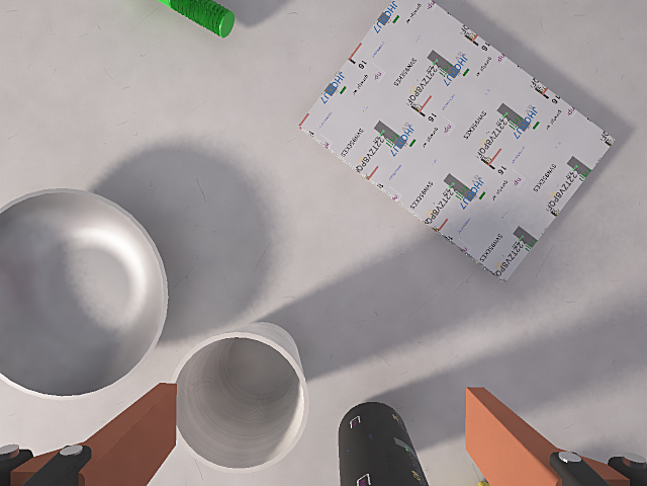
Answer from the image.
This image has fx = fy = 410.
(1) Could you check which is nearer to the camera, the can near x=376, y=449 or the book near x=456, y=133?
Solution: The can is nearer.
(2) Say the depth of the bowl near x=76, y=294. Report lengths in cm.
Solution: 31.7 centimetres from the camera.
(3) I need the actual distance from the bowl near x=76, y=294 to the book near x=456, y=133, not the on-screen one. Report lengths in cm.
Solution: Roughly 31.8 centimetres in a straight line.
